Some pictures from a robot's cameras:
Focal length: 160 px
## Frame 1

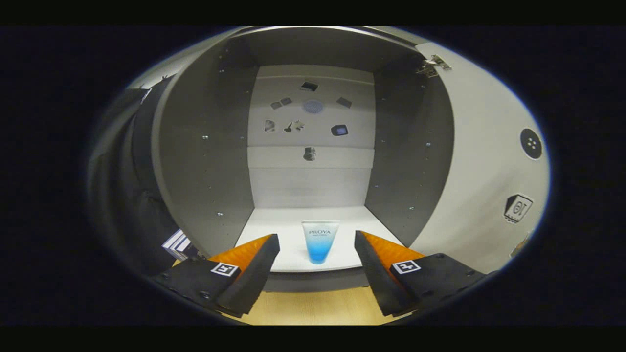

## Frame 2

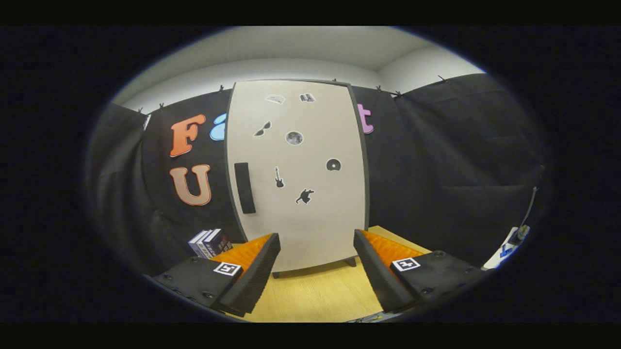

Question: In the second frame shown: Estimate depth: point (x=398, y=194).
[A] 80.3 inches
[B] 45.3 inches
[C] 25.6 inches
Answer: B

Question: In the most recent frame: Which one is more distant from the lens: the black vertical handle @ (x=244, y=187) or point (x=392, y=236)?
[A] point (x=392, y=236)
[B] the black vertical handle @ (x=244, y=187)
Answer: A

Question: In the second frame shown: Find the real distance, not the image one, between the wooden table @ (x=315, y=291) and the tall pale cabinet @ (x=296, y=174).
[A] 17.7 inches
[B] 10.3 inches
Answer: A

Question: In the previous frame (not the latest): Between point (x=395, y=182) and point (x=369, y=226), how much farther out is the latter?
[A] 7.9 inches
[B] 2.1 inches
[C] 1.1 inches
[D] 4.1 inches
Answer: B

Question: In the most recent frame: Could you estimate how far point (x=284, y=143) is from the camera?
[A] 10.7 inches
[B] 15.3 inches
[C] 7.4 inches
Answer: B

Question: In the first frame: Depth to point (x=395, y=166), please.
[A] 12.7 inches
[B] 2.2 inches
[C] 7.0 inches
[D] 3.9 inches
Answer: A

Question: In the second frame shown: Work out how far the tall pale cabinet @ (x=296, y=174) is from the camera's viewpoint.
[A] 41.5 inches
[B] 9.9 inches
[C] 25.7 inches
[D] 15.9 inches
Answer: D

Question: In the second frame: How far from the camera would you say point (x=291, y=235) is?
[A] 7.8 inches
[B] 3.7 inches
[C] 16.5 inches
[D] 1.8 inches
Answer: C

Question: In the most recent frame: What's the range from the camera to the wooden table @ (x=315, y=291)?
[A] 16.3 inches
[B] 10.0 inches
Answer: A

